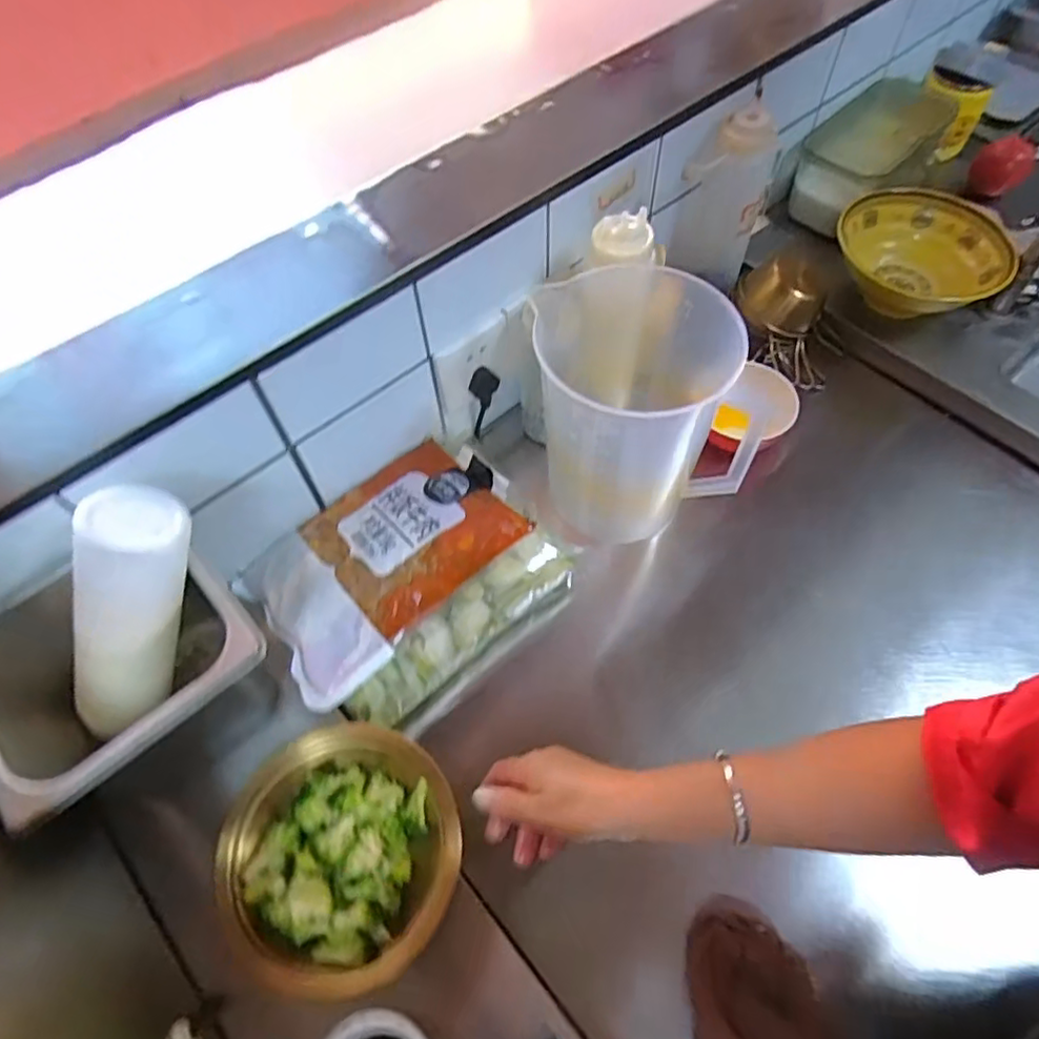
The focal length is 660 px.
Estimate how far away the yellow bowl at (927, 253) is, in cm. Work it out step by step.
Edges: (841, 255), (1019, 255)
Real span ≈ 20.6 cm
Apparent span = 1019 − 841 = 178 px
Depth = focal length × real span / apparent span = 660 × 20.6 / 178 = 76.4 cm
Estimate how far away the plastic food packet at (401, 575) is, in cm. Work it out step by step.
Edges: (303, 703), (514, 510)
Real span ≈ 26.0 cm
Apparent span = √((514 − 303)² + (703 − 510)²) = 286 px
Depth = focal length × real span / apparent span = 660 × 26.0 / 286 = 60.0 cm
